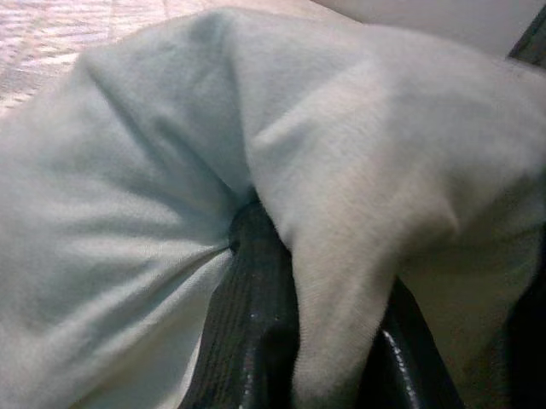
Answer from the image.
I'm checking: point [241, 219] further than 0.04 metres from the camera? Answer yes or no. Yes.
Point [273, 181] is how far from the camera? ~6.8 centimetres.
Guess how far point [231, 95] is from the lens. ~8.2 centimetres.
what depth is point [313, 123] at ~6.4 centimetres.
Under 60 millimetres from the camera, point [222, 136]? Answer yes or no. No.
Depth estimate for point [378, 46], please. ~6.9 centimetres.
